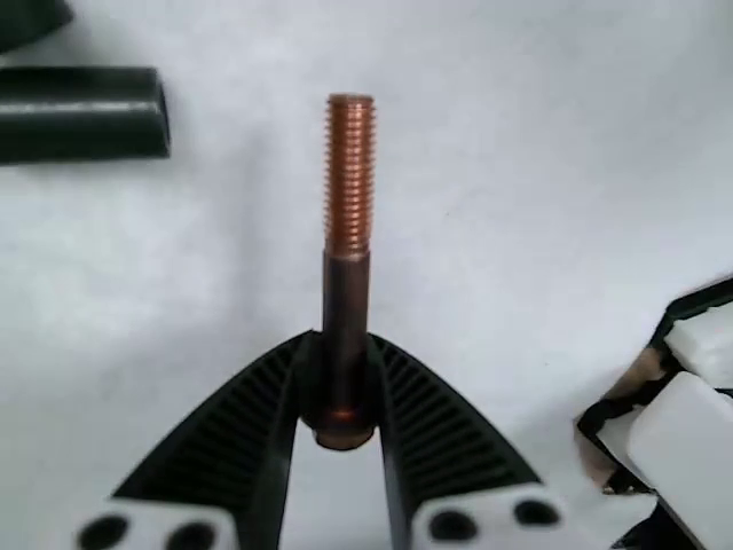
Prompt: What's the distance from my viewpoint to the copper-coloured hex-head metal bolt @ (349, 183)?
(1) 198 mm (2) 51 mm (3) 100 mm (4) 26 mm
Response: (3)

